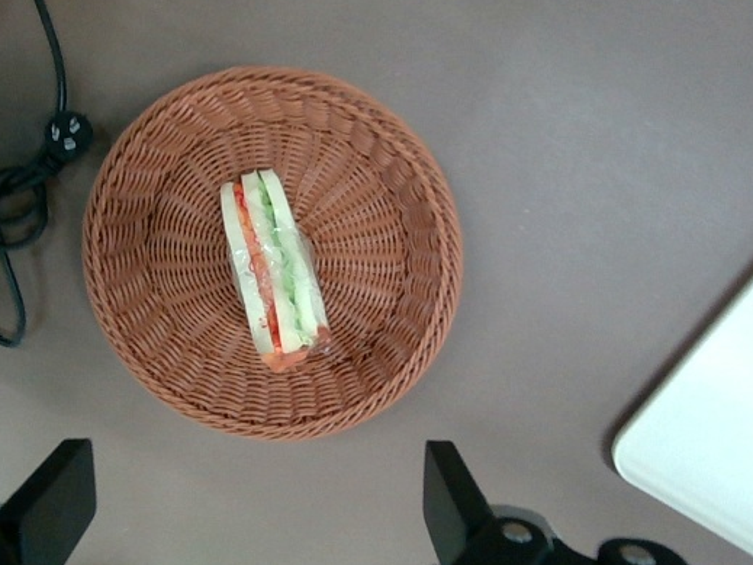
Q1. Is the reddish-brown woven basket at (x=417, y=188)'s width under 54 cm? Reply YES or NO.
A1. YES

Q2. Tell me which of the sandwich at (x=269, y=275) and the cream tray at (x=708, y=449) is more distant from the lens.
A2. The cream tray

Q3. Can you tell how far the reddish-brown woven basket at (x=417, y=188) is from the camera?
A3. Roughly 41.2 cm

